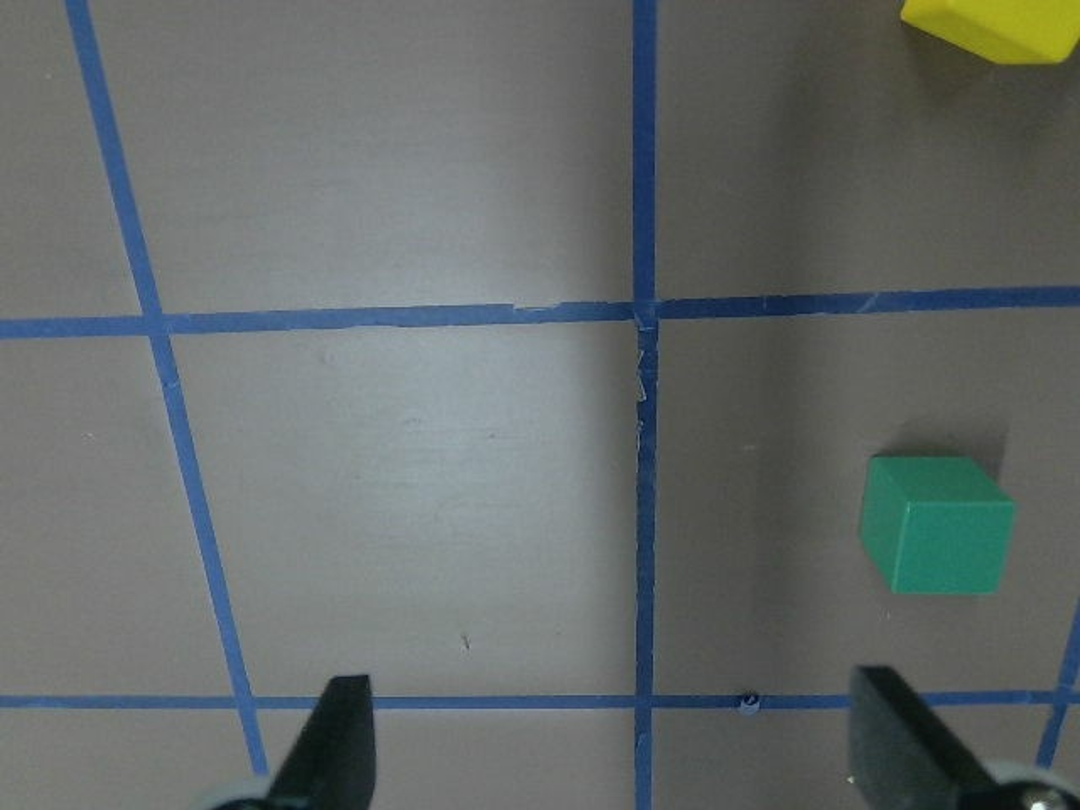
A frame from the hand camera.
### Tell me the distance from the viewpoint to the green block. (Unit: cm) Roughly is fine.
The depth is 35 centimetres.

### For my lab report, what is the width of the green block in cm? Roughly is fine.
Somewhere near 7 centimetres.

